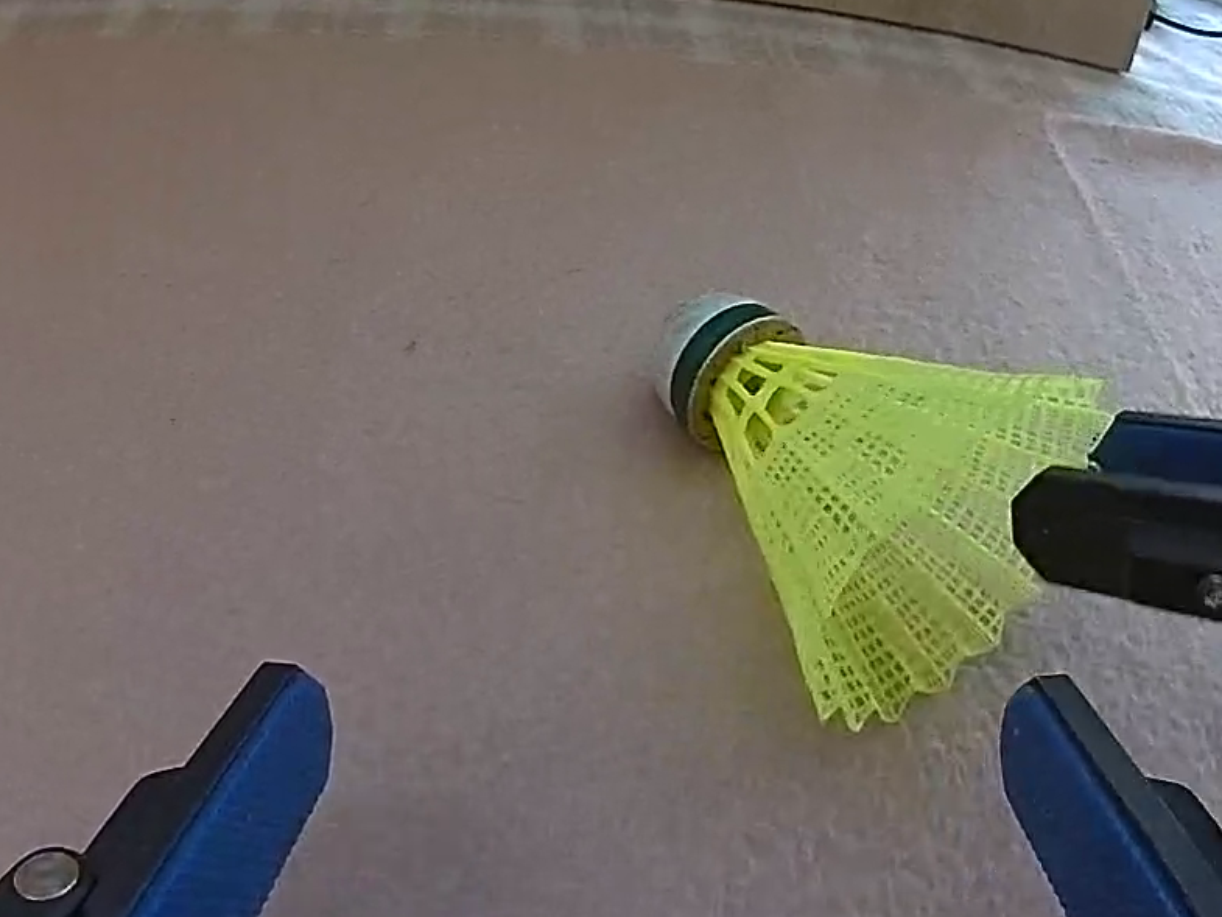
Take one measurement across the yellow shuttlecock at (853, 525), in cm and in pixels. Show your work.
Actual size ≈ 5.6 cm
Endpoints: (814, 697), (893, 358)
Size in pixels = √((893 − 814)² + (697 − 358)²) = 348 px
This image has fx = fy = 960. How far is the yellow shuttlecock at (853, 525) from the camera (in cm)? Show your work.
Distance = focal length × actual size ÷ size in pixels = 960 × 5.6 ÷ 348 = 15.4 cm
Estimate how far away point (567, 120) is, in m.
0.243
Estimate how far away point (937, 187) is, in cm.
25.0
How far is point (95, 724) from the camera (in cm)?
12.2
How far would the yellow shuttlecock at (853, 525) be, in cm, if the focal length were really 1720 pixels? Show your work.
Distance = focal length × actual size ÷ size in pixels = 1720 × 5.6 ÷ 348 = 27.7 cm
